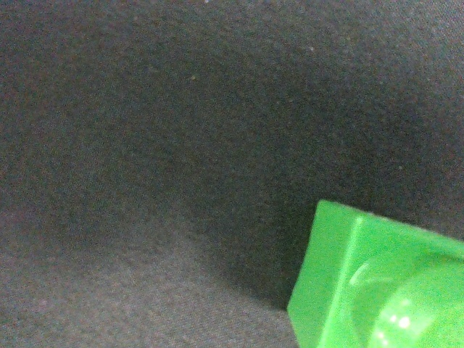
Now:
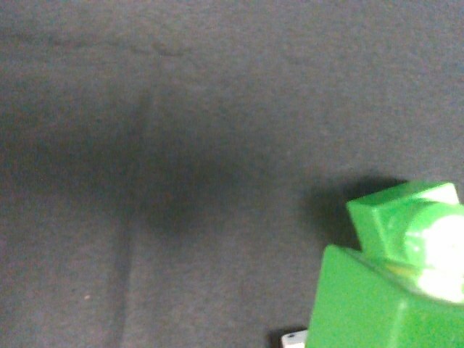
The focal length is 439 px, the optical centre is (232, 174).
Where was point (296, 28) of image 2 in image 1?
out of view
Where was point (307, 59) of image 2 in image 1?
out of view
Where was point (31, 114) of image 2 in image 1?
out of view
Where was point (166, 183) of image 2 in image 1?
out of view
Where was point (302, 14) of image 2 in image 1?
out of view
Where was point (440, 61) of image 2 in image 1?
out of view
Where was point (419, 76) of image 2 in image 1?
out of view
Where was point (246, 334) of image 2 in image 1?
out of view
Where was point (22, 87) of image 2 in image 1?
out of view
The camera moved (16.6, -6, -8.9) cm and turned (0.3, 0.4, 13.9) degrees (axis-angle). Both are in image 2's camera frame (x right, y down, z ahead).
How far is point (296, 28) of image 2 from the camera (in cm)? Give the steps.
Match in image 1: out of view, so can't triangulate
Depth ~ 20.3 cm
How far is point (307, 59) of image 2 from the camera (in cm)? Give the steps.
Match in image 1: out of view, so can't triangulate
Depth ~ 20.3 cm
